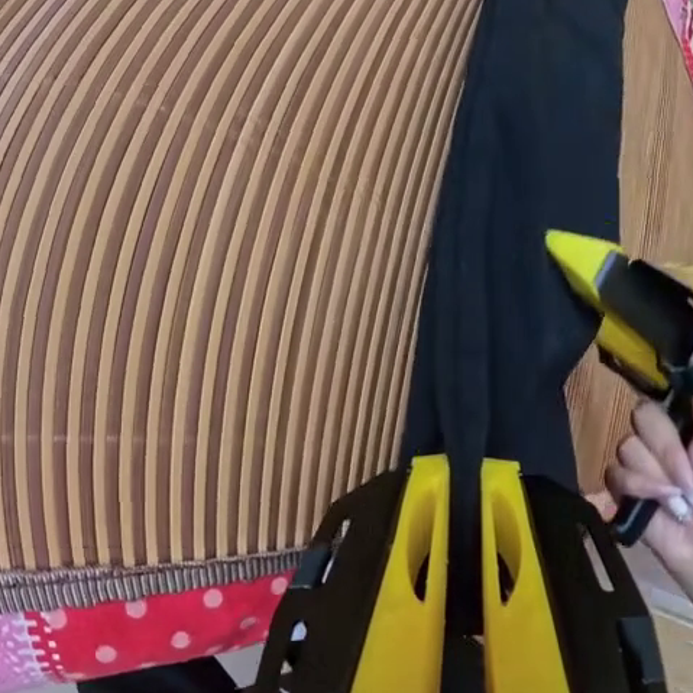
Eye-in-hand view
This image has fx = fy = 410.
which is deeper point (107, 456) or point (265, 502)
Point (265, 502) lies farther out.
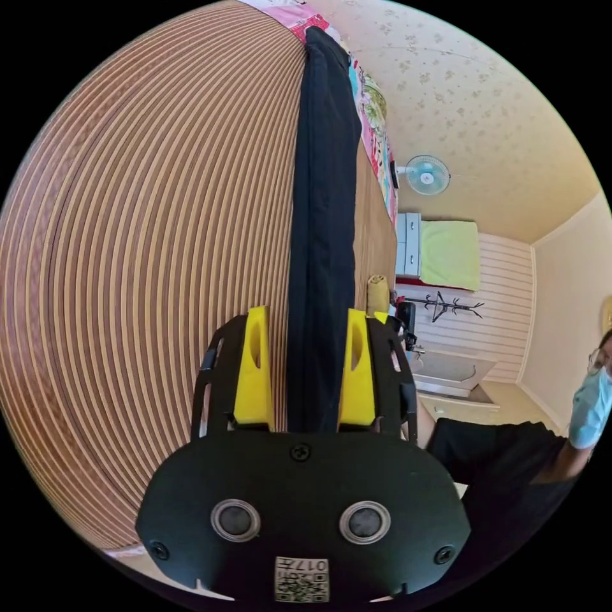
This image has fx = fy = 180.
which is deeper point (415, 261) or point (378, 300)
Point (415, 261) lies farther out.
